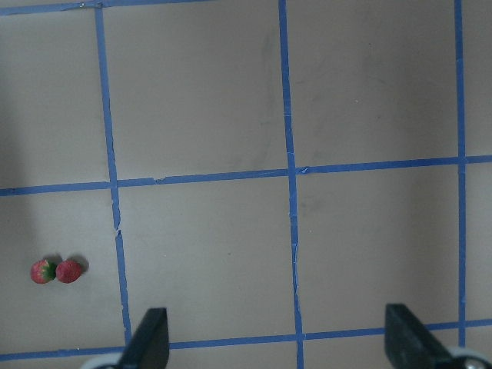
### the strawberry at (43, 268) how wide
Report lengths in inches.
1.2 in

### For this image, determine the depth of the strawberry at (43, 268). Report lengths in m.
0.471 m

